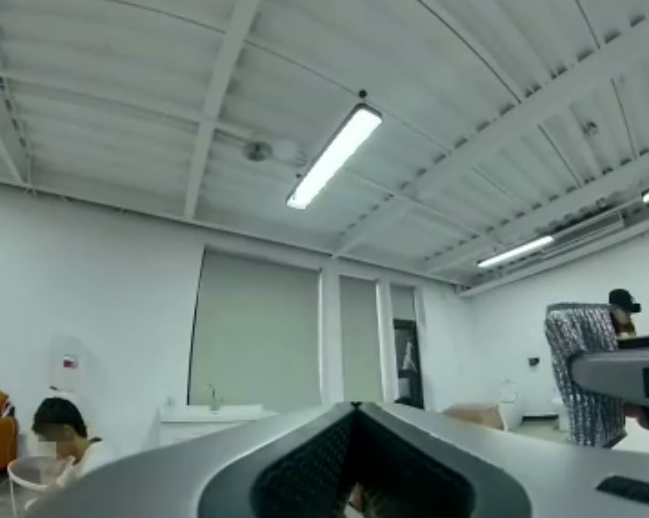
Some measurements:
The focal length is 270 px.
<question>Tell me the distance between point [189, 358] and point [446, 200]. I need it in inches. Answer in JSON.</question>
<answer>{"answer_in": 122.6}</answer>
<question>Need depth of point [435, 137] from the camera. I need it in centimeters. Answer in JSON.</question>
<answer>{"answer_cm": 198.1}</answer>
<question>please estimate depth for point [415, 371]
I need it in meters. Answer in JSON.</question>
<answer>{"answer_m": 3.976}</answer>
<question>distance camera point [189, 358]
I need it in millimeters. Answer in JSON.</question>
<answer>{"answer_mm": 2508}</answer>
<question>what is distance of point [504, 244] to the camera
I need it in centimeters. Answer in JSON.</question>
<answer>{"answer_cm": 337.2}</answer>
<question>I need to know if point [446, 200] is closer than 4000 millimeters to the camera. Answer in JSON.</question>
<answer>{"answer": true}</answer>
